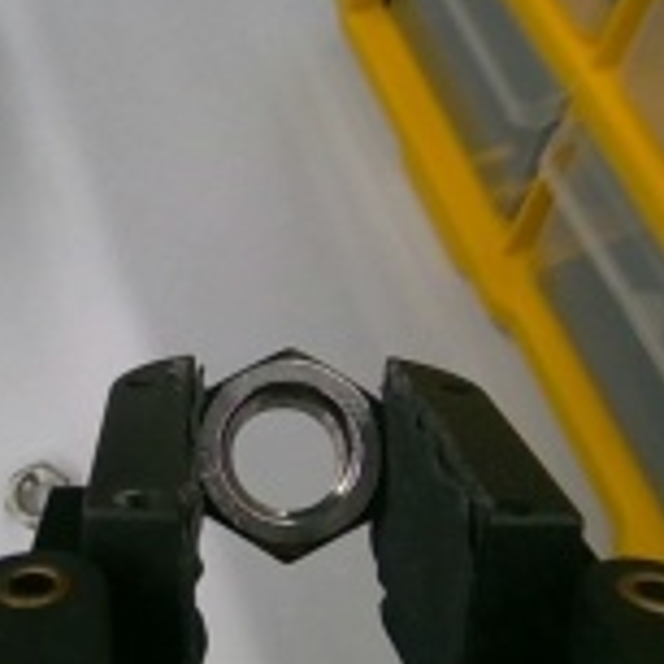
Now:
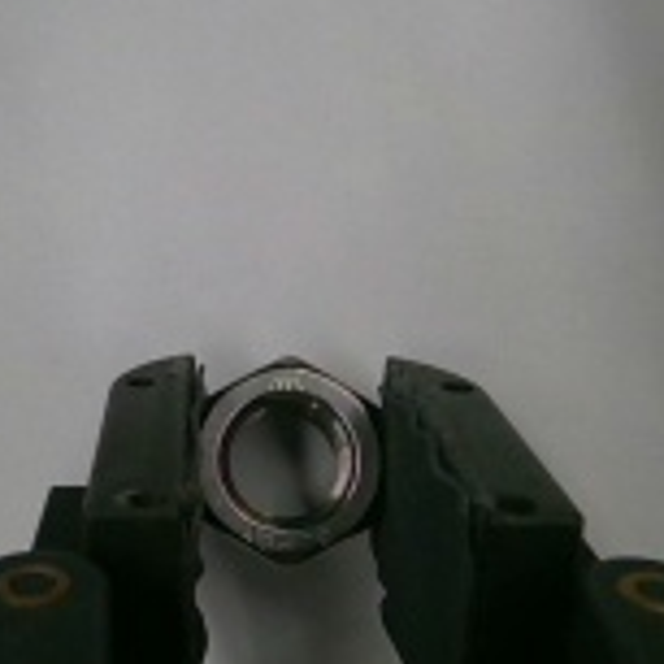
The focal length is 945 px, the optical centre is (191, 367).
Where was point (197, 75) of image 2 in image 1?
[5, 376]
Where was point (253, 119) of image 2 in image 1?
[25, 390]
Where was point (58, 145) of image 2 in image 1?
out of view
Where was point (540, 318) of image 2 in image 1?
hidden
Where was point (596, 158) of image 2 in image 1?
hidden
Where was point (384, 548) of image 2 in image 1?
on the gripper
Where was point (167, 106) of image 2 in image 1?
out of view
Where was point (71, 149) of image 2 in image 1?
out of view
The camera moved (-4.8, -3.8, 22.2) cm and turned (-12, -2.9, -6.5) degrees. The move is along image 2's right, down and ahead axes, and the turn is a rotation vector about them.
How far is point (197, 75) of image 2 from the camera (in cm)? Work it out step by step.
Same point in image 1: (5, 376)
Lens distortion: small
Without the rotation = (5, 376) rotated by (12, 2.9, 6.5) degrees = (62, 158)
Disparity in x = 62 - 197 = -135 px
Pixels from centre = 62 - 191 = -129 px
Depth = (focal length * move right - pixels from centre * move ahead) / disparity = (945 * (-4.8) - (-129) * 22.2) / (-135) = (-4536 - (-2863.8)) / (-135) = -1672.2 / (-135) = 12.4 cm
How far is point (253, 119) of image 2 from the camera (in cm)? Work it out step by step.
Same point in image 1: (25, 390)
Lens distortion: small
Without the rotation = (25, 390) rotated by (12, 2.9, 6.5) degrees = (81, 174)
Disparity in x = 81 - 253 = -172 px
Pixels from centre = 81 - 191 = -110 px
Depth = (focal length * move right - pixels from centre * move ahead) / disparity = (945 * (-4.8) - (-110) * 22.2) / (-172) = (-4536 - (-2442)) / (-172) = -2094 / (-172) = 12.2 cm
